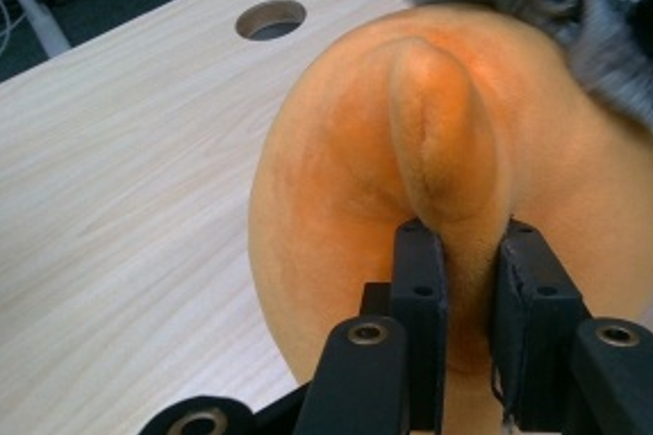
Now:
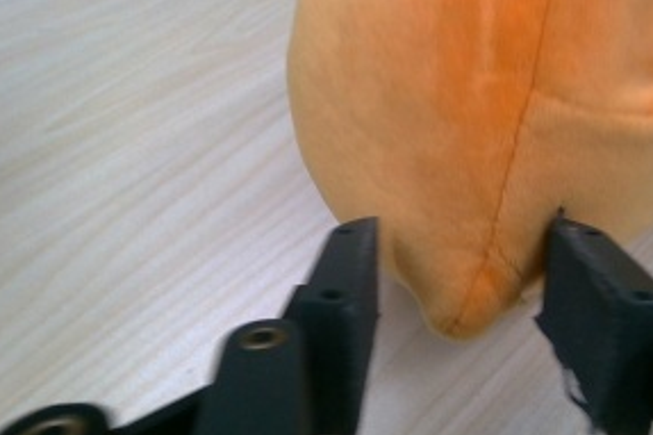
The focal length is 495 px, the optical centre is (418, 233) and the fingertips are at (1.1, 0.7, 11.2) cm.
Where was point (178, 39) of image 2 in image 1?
[195, 142]
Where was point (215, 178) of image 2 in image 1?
[220, 280]
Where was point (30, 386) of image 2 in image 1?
out of view
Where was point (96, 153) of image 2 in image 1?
[119, 257]
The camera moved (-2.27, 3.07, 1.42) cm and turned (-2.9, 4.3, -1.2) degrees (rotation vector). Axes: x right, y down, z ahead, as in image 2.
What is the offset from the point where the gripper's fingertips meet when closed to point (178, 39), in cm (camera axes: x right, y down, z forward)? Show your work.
Same point in image 1: (195, 142)
Lens distortion: small
Without the rotation = (195, 142) rotated by (2.9, -4.3, 1.2) degrees = (148, 107)
Parallax in y = 107 - 39 = 68 px
Pixels from centre = 107 - 233 = -126 px
Depth = (focal length × move down - pixels from centre × move ahead) / parallax = (495 × 3.07 - (-126) × 1.42) / 68 = (1519.65 - (-178.92)) / 68 = 1698.57 / 68 = 25.0 cm
Right of the camera ≈ -12.3 cm
Down from the camera ≈ -9.9 cm
From the fingertips = (right, down, depth) - fingertips = (-12.3, -9.9, 25.0) - (1.1, 0.7, 11.2) = (-13.4, -10.6, 13.8) cm
If I closed now, would that point be between the fingertips? no
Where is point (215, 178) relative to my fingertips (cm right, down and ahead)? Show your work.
Same point in image 1: (220, 280)
Lens distortion: small
Without the rotation = (220, 280) rotated by (2.9, -4.3, 1.2) degrees = (176, 251)
Parallax in y = 251 - 178 = 73 px
Pixels from centre = 251 - 233 = 18 px
Depth = (focal length × move down - pixels from centre × move ahead) / parallax = (495 × 3.07 - 18 × 1.42) / 73 = (1519.65 - 25.56) / 73 = 1494.09 / 73 = 20.5 cm
Right of the camera = (x - centre x) × depth / focal length = (215 - 418) × 20.5 / 495 = -8.4 cm
Down from the camera = (y - centre y) × depth / focal length = (178 - 233) × 20.5 / 495 = -2.3 cm
From the fingertips = (right, down, depth) - fingertips = (-8.4, -2.3, 20.5) - (1.1, 0.7, 11.2) = (-9.5, -3.0, 9.3) cm
If I closed now, would that point be between the fingertips? no
